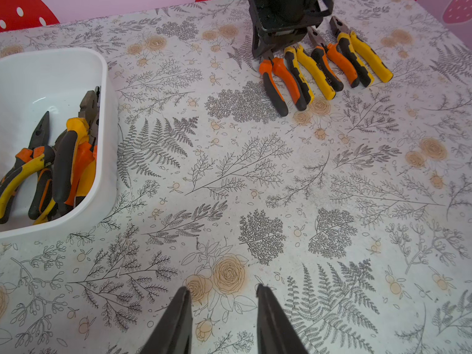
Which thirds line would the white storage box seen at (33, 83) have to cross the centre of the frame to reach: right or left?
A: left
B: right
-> B
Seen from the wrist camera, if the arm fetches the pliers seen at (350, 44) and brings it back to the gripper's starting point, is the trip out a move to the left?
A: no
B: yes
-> A
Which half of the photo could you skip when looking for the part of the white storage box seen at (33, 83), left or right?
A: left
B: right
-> B
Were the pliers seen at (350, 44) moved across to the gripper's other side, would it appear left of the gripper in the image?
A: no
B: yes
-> B
